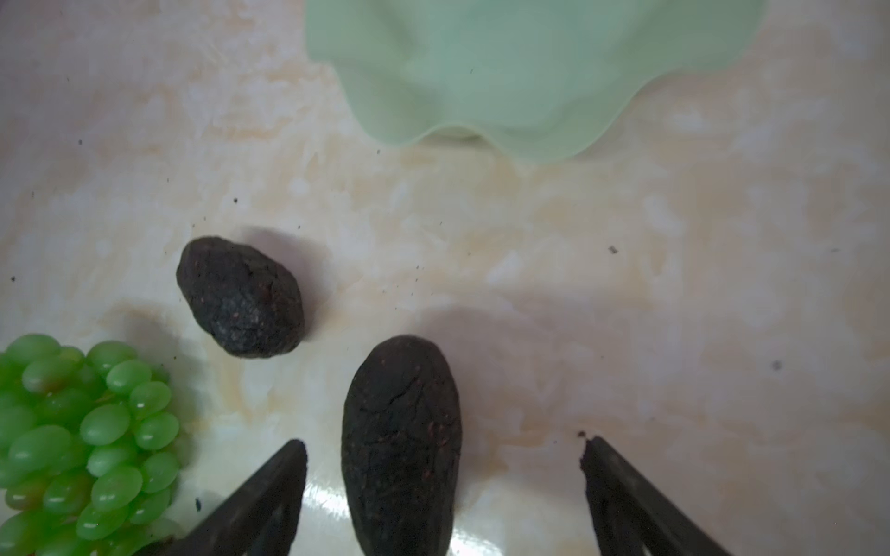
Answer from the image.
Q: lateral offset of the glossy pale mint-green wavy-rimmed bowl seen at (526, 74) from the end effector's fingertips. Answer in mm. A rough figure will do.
Something like 57 mm right.

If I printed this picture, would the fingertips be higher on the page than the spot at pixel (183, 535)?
Yes.

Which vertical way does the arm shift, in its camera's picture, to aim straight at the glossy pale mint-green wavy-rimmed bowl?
Nudge it up.

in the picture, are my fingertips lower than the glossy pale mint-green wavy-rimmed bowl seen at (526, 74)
Yes.

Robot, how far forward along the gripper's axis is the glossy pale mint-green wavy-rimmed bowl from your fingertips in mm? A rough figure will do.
171 mm or so.

